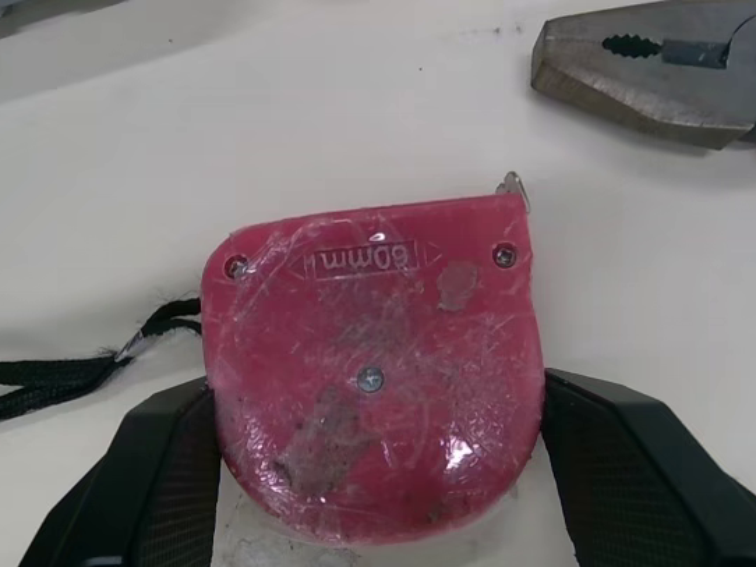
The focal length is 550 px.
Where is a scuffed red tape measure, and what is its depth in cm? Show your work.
Position in the image: (373, 355)
Opposite edges: (358, 211), (393, 540)
Apparent span = sqrt((393 - 358)**2 + (540 - 211)**2) = 331 px
True span ~ 5.4 cm
Distance from the camera = focal length * true span / apparent span = 550 * 5.4 / 331 = 9.0 cm
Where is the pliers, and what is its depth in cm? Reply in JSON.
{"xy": [677, 70], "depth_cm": 10.2}
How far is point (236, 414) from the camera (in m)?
0.090
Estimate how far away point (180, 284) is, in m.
0.112
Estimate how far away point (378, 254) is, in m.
0.092
